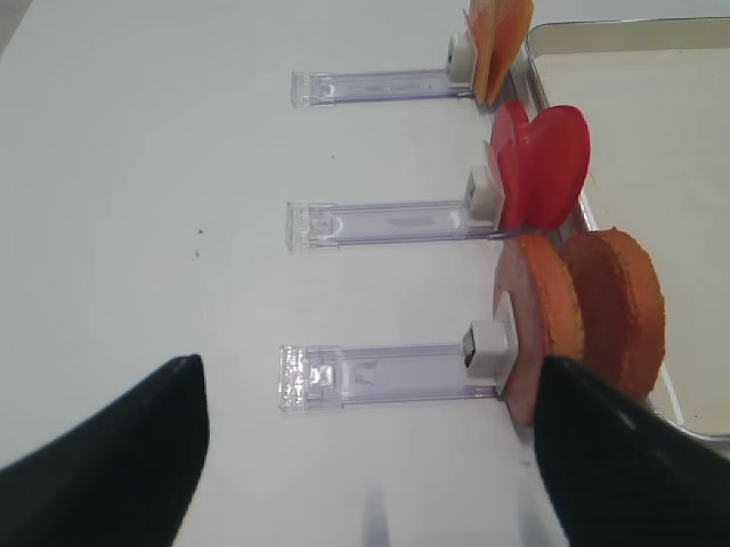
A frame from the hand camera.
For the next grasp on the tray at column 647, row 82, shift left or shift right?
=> Right
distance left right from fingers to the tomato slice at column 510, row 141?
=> Right 9 cm
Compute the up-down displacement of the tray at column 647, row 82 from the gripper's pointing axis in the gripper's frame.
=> Up 3 cm
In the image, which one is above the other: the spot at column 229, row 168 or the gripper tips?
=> The spot at column 229, row 168
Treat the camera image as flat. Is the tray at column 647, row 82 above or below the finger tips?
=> Above
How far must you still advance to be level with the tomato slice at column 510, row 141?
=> 24 cm
